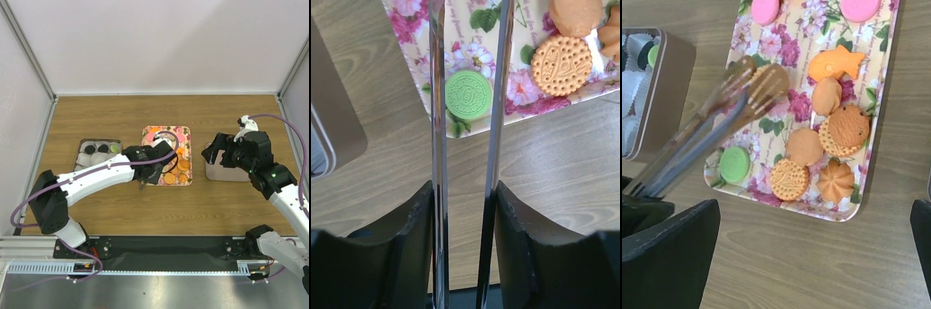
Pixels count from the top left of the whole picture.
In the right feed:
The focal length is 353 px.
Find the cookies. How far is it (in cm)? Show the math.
Pixel: (804, 145)
Edges: (785, 147), (822, 147)
Span in pixels = 822 − 785 = 37 px
True span ≈ 4.1 cm
Distance = focal length × true span ÷ span in pixels = 353 × 4.1 ÷ 37 = 39.1 cm
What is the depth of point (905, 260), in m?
0.33
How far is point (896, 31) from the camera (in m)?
0.36
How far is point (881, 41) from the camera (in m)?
0.36
